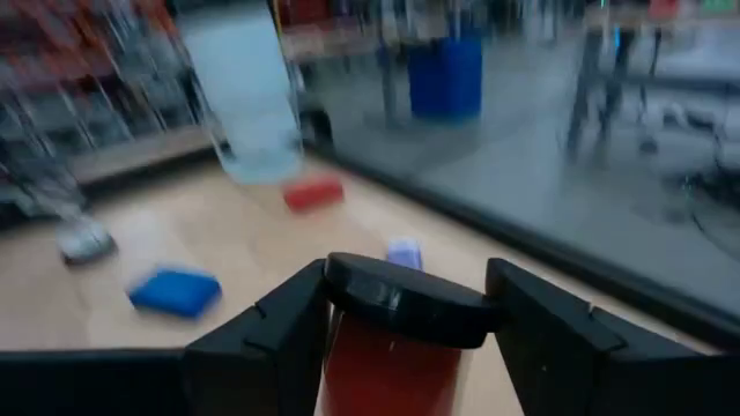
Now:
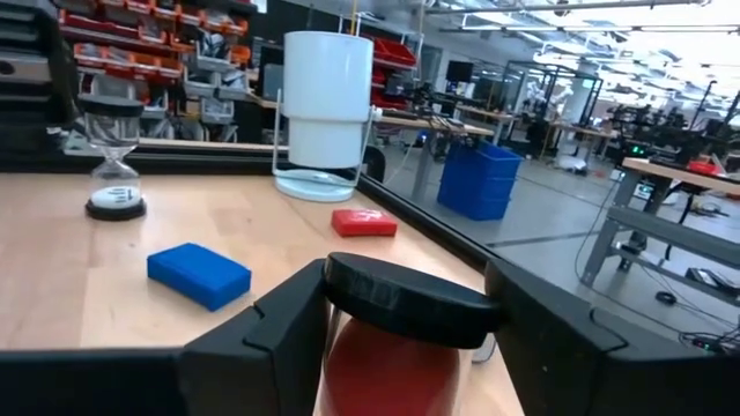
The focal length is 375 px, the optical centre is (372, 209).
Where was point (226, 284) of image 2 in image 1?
[200, 298]
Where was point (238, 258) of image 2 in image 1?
[207, 267]
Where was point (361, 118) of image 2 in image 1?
[283, 92]
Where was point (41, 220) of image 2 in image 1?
[29, 283]
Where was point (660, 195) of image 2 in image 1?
[628, 47]
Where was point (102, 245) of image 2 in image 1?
[88, 288]
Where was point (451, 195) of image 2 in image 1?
[423, 105]
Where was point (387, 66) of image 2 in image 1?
out of view
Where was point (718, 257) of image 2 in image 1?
[688, 95]
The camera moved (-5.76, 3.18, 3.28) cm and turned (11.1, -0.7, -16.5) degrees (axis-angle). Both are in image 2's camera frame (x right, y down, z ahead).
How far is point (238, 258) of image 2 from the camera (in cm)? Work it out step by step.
In image 1: (207, 267)
Lens distortion: small
With the camera's turn undone = (207, 267) rotated by (-11.1, 0.7, 16.5) degrees = (186, 292)
Parallax in x = 186 − 238 = -52 px
Pixels from centre = 186 − 372 = -186 px
Depth = (focal length × move right − pixels from centre × move ahead) / parallax = (375 × (-5.76) − (-186) × 3.28) / (-52) = (-2160 − (-610.08)) / (-52) = -1549.92 / (-52) = 29.8 cm
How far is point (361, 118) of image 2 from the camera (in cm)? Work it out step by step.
In image 1: (283, 92)
Lens distortion: small
With the camera's turn undone = (283, 92) rotated by (-11.1, 0.7, 16.5) degrees = (317, 149)
Parallax in x = 317 − 361 = -44 px
Pixels from centre = 317 − 372 = -55 px
Depth = (focal length × move right − pixels from centre × move ahead) / parallax = (375 × (-5.76) − (-55) × 3.28) / (-44) = (-2160 − (-180.4)) / (-44) = -1979.6 / (-44) = 45.0 cm
